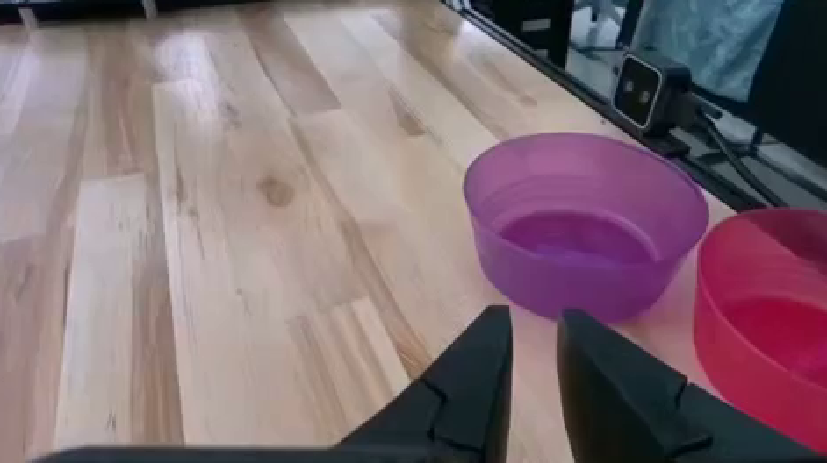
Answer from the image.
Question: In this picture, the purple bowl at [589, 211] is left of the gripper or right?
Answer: right

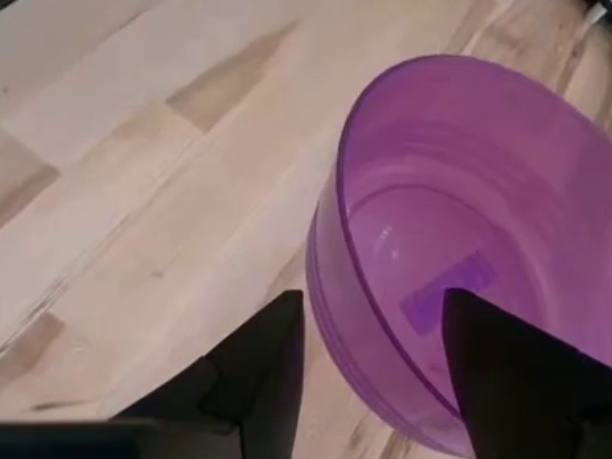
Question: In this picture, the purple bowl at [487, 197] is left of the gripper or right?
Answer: right

